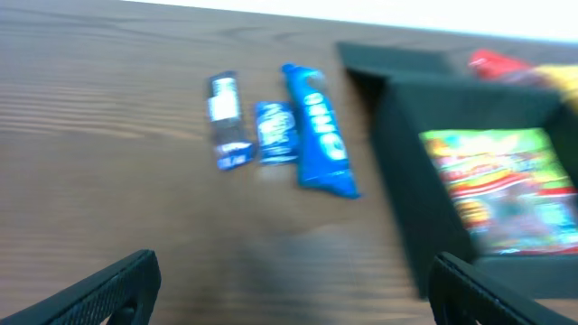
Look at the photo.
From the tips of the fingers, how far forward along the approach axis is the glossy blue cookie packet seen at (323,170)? 15.3 cm
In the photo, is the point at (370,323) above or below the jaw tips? Below
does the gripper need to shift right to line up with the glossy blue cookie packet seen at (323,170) Yep
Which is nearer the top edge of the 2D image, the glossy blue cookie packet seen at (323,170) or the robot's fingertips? The glossy blue cookie packet seen at (323,170)
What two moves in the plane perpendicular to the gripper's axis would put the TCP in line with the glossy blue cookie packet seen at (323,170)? Right 2.8 cm / down 4.5 cm
